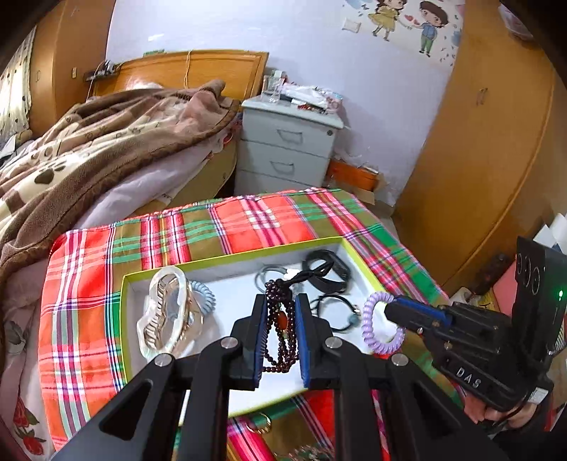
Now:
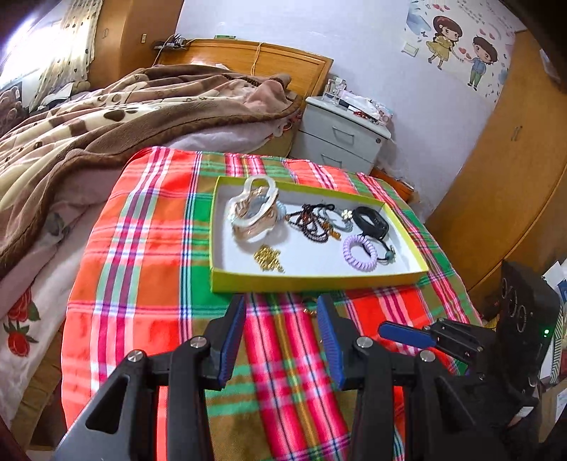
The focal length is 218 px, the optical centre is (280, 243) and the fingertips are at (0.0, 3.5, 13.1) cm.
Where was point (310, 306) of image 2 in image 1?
[259, 421]
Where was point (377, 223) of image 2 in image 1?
[336, 270]
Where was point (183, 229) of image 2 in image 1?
[108, 352]
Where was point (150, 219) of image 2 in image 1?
[78, 343]
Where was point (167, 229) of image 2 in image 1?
[94, 354]
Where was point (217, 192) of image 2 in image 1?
[128, 294]
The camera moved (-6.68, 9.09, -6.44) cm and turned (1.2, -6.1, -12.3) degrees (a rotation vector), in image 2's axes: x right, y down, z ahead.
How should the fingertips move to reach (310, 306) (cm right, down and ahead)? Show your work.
Match in image 1: (259, 421)
Lens distortion: too large to triangulate
Estimated depth ≈ 20.8 cm
Right of the camera ≈ 2.9 cm
Down from the camera ≈ 6.2 cm
Offset = (right, down, depth) - fingertips = (2.9, 6.2, 20.8) - (0.0, 3.5, 13.1) = (2.9, 2.7, 7.7) cm
Between the fingers? no
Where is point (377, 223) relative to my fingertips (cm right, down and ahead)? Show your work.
Match in image 1: (336, 270)
Lens distortion: small
Without the rotation = (336, 270) rotated by (-1.2, 6.1, 12.3) degrees = (354, 290)
Disparity in y = 290 - 223 = 67 px
Pixels from centre = 290 - 243 = 47 px
Depth = (focal length * move down - pixels from centre * move ahead) / disparity = (218 * 9.09 - 47 * (-6.44)) / 67 = (1981.62 - (-302.68)) / 67 = 2284.3 / 67 = 34.1 cm
Right of the camera ≈ 16.3 cm
Down from the camera ≈ -3.4 cm
Offset = (right, down, depth) - fingertips = (16.3, -3.4, 34.1) - (0.0, 3.5, 13.1) = (16.3, -6.9, 21.0) cm
Between the fingers? no
